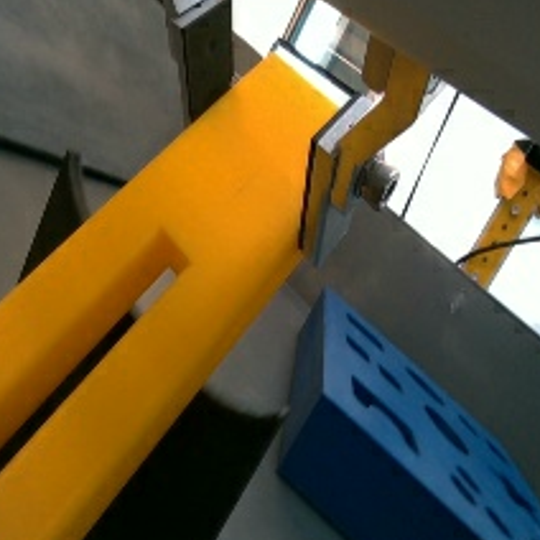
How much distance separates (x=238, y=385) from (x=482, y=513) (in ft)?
0.54

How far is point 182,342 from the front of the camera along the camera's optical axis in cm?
10.6

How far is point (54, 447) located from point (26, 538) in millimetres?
16

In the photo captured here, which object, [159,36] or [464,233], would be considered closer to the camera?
[159,36]

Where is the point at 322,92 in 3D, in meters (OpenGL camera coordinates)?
(0.019, 0.048, -0.143)

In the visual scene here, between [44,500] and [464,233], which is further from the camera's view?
[464,233]

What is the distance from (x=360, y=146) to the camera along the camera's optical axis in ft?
0.34

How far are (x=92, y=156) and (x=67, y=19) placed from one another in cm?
10.3

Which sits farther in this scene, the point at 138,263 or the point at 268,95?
the point at 268,95

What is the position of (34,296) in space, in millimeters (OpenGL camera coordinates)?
(-69, -6, -112)

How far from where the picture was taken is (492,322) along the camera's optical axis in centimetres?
49.4

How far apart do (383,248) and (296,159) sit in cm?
43.4

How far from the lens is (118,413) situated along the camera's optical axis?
0.325 feet

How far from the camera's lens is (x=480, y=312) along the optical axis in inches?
19.68

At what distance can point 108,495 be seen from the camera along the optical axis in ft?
0.32

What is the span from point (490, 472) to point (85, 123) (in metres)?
0.43

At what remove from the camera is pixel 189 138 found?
5.25 inches

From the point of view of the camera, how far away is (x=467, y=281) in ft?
1.67

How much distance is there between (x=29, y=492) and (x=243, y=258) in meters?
0.07

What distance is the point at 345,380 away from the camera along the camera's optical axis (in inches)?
10.62

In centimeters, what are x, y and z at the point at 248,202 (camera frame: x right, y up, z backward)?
(-0.7, 1.6, -12.4)

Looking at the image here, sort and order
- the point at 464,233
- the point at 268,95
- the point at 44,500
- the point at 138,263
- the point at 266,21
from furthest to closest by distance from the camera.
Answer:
the point at 266,21, the point at 464,233, the point at 268,95, the point at 138,263, the point at 44,500

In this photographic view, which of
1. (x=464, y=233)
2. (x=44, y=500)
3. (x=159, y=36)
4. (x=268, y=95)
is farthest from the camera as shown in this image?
(x=464, y=233)
